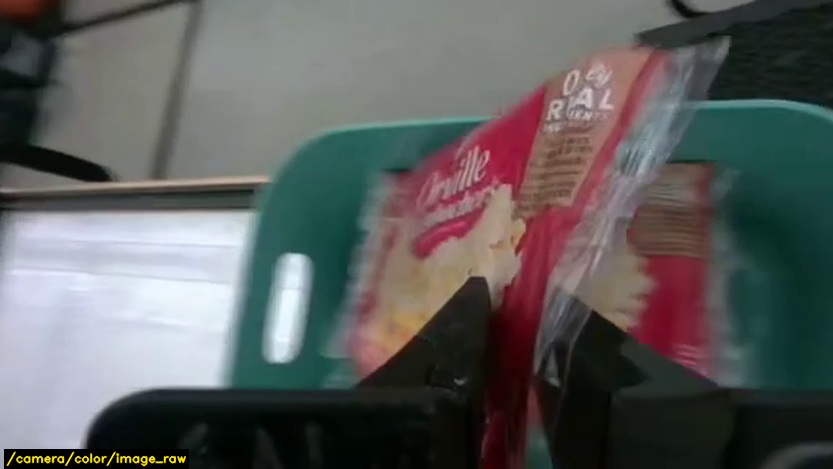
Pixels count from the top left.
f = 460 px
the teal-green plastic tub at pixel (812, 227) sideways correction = right by 0.136 metres
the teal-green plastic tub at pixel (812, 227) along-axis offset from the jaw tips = 0.080 metres
